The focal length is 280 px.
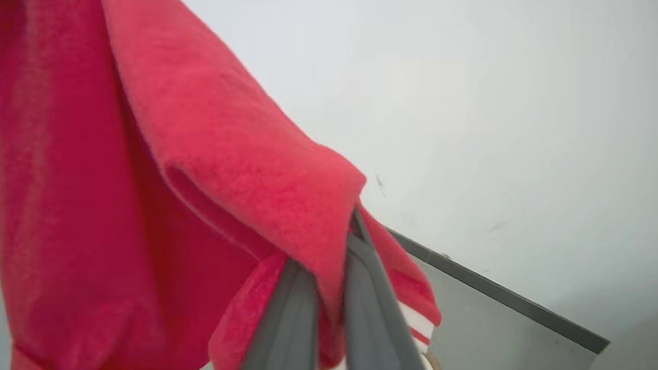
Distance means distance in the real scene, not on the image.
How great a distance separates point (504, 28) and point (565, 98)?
0.414 feet

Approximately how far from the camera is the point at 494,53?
425 mm

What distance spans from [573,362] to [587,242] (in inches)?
9.89

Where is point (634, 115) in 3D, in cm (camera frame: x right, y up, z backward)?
(37.1, 8.4, -34.0)

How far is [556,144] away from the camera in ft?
1.36

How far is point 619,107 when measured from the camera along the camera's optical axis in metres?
0.35

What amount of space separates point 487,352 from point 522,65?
48.7cm

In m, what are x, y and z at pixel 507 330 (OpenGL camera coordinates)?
(0.342, -0.280, -0.541)

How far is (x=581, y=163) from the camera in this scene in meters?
0.40

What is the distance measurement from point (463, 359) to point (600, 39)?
52.6 centimetres

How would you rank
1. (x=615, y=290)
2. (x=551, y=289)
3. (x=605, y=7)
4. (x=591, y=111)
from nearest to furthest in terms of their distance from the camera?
(x=605, y=7), (x=591, y=111), (x=615, y=290), (x=551, y=289)

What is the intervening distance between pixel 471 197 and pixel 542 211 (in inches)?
4.42

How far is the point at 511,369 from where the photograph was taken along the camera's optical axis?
492 millimetres

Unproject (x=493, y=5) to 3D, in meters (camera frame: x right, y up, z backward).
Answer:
(0.230, 0.252, -0.402)

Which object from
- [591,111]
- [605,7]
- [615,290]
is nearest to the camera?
[605,7]

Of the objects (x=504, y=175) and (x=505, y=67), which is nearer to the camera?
(x=505, y=67)

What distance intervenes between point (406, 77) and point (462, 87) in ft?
0.29

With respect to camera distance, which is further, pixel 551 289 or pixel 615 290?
pixel 551 289

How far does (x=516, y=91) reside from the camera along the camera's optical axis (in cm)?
42.5

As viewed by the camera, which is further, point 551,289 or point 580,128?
point 551,289

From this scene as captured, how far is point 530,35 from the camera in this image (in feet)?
1.27

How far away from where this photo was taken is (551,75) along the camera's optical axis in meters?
0.39

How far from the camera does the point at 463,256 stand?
610mm
